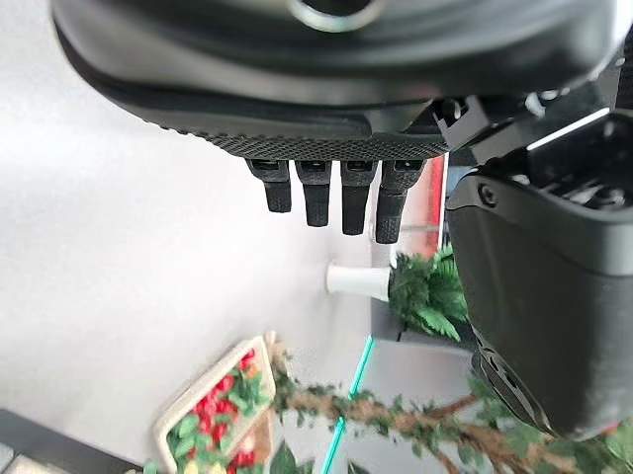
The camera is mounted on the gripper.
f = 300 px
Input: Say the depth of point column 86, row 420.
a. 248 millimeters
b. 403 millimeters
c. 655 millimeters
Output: c
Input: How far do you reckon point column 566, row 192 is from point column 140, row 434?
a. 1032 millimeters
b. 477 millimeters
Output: a
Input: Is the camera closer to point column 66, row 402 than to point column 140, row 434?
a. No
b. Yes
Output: b
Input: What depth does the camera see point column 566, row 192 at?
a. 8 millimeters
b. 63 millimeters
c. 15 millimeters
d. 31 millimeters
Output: b
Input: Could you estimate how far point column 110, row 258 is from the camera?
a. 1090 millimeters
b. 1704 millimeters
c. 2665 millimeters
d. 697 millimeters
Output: d
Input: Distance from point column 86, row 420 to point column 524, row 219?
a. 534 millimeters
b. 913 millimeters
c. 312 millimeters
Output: b
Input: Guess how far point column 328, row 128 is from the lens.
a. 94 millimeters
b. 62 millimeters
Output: b
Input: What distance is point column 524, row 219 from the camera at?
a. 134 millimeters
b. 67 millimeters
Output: b
